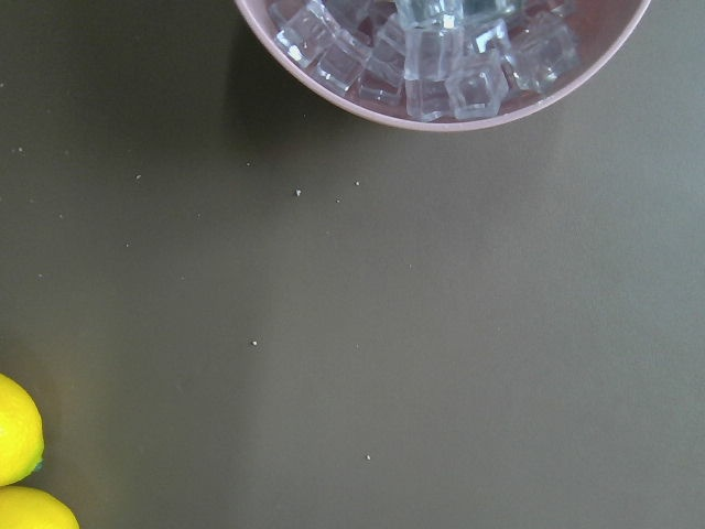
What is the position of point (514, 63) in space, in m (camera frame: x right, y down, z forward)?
(0.078, -0.096, 0.246)

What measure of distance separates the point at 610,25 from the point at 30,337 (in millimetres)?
372

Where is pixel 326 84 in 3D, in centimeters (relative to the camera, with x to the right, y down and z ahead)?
(-1.4, -8.9, 25.4)

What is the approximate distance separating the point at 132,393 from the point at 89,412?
3.1 centimetres

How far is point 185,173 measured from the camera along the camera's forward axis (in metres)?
0.319

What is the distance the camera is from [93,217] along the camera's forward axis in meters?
0.320

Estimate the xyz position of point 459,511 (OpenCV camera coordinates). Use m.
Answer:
(0.072, 0.168, 0.344)

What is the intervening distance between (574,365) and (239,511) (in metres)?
0.243

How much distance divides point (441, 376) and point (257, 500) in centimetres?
14.8

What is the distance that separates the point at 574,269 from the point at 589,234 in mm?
25

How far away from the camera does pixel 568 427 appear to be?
1.116 feet

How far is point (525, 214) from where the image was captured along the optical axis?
32.7 cm

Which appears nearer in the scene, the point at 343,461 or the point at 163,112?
the point at 163,112

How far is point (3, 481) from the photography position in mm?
290

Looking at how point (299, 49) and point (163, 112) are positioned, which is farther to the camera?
point (163, 112)

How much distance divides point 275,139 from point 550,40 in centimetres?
16.4

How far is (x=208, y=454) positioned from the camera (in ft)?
1.103

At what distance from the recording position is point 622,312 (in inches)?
13.16

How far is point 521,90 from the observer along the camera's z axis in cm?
24.8

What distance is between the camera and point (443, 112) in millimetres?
255

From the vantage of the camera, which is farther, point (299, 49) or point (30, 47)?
point (30, 47)
